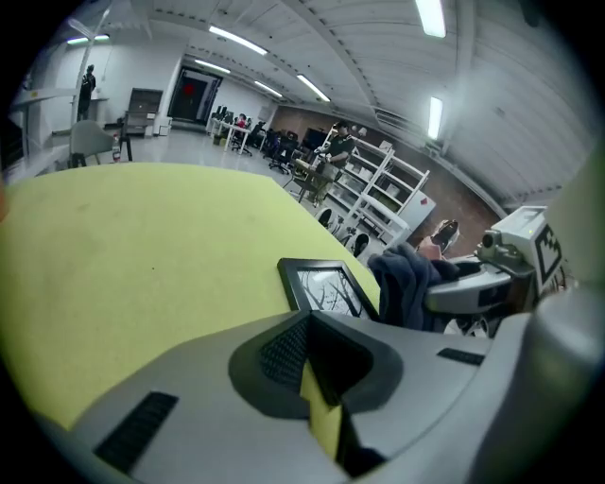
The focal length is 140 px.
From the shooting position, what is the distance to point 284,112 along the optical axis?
16.580 ft

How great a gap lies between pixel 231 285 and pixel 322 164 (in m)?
2.708

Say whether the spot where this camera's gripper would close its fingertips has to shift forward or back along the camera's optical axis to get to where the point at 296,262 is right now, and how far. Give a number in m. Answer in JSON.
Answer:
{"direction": "forward", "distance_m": 0.066}

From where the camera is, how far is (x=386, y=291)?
0.153m

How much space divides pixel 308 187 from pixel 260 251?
2.672 m

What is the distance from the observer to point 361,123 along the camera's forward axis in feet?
11.552

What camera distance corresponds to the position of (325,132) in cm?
419.3

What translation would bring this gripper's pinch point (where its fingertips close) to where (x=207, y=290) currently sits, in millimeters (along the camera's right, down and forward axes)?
(-98, -8, 2)

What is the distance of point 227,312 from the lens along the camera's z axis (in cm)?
10.8

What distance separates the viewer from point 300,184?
2476 mm

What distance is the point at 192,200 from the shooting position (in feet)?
0.619

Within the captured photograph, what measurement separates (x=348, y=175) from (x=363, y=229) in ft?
5.643

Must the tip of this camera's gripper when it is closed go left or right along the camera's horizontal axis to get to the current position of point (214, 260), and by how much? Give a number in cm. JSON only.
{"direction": "left", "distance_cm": 10.7}

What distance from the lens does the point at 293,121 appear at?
15.922 feet

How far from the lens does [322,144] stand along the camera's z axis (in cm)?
423.0

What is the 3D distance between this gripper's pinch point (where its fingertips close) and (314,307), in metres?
0.038

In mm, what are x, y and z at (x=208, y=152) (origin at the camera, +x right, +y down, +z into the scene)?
(-2382, -2193, 2785)

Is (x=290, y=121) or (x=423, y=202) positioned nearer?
(x=423, y=202)

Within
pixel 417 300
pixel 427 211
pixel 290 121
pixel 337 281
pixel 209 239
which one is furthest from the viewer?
pixel 290 121

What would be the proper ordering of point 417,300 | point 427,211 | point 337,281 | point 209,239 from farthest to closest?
point 427,211
point 337,281
point 209,239
point 417,300

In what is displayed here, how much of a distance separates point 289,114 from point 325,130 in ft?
7.250

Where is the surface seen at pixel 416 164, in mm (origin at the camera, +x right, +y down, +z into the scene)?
(2981, -2064, 2943)

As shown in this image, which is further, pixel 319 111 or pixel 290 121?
pixel 290 121

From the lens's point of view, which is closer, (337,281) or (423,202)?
(337,281)

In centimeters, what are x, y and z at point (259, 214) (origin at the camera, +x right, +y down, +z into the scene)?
(-8.3, -4.9, 25.0)

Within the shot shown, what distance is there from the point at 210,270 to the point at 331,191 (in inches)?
181.21

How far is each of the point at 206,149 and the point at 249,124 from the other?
236.1cm
